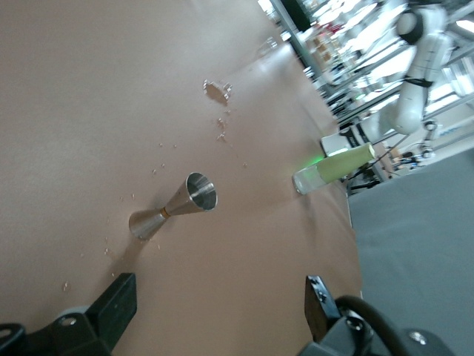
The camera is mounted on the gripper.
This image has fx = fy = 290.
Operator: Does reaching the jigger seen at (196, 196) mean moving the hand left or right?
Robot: Left.
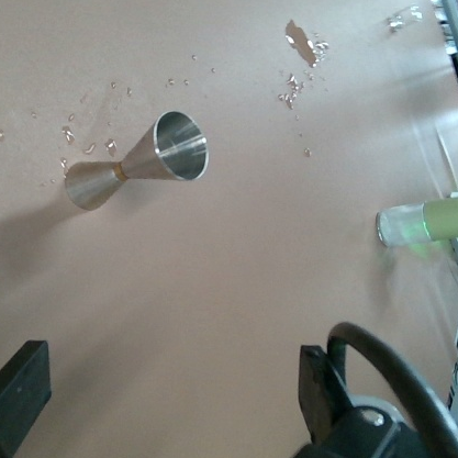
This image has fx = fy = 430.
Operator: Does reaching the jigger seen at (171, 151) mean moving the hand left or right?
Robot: Left.
